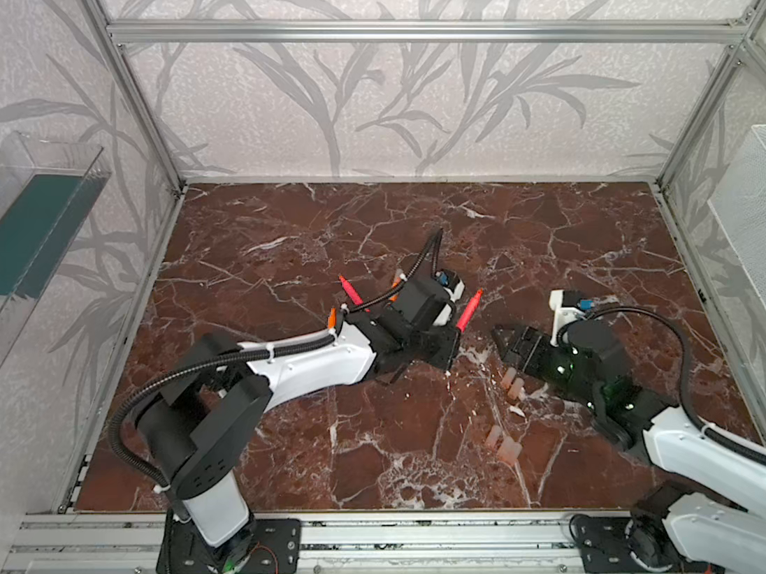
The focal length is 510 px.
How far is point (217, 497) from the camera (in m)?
0.565
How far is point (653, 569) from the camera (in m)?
0.723
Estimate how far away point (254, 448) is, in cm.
84.7
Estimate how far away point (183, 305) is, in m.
1.020
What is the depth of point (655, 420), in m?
0.606
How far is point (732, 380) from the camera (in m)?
0.927
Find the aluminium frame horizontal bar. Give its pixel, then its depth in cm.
(118, 31), 95.4 cm
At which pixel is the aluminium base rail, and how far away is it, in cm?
(283, 566), 73.2 cm
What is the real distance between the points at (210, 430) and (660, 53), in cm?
104.5
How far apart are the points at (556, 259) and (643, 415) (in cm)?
50.1
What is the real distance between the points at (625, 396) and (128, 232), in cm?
98.7
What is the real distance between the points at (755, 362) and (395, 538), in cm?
74.9
